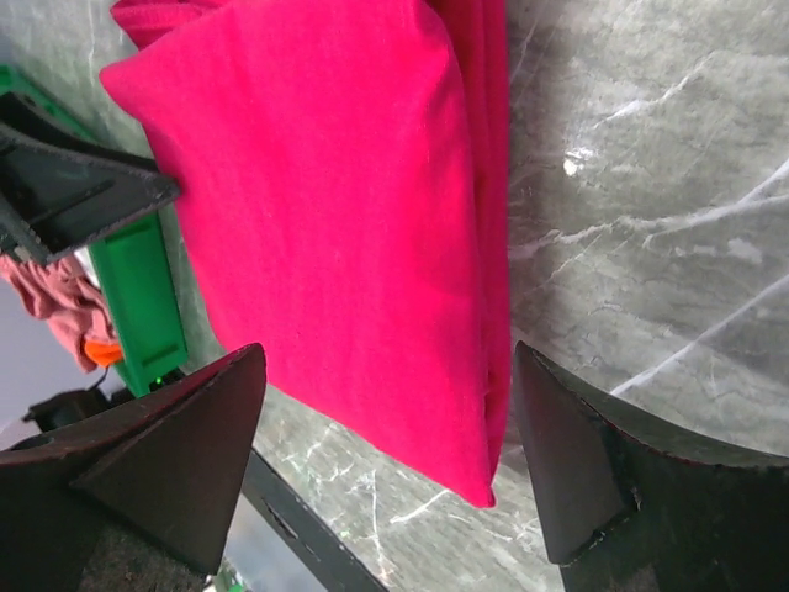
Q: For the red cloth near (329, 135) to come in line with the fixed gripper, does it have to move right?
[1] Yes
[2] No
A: 1
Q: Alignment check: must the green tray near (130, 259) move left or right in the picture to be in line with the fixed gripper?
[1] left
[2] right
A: 2
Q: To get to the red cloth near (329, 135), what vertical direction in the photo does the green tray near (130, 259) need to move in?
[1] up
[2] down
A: 1
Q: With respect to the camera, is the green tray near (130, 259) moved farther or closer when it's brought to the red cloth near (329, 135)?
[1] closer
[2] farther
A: 1
